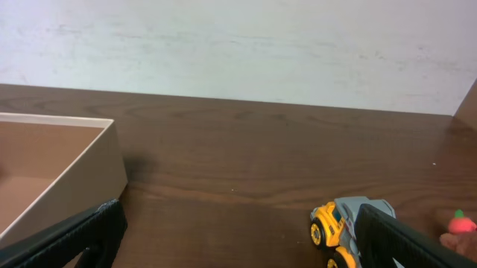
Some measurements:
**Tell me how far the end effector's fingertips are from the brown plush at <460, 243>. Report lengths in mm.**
259 millimeters.

